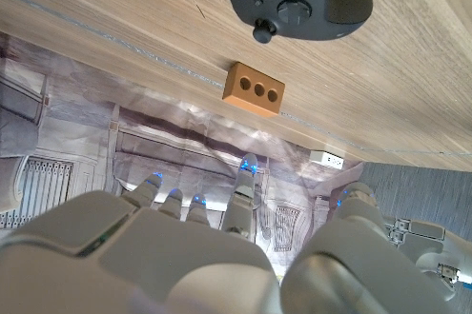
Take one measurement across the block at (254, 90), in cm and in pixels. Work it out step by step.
Physical size ≈ 10.6 cm
Opposite edges: (226, 79), (282, 101)
Apparent size = √((282 − 226)² + (101 − 79)²) = 60 px
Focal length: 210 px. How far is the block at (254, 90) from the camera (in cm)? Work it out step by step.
Distance from the camera = focal length × physical size / apparent size = 210 × 10.6 / 60 = 37.1 cm
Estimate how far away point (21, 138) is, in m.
0.537
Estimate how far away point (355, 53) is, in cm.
25.1
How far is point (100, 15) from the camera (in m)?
0.317
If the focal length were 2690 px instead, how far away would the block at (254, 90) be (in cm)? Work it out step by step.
Distance from the camera = focal length × physical size / apparent size = 2690 × 10.6 / 60 = 475.2 cm
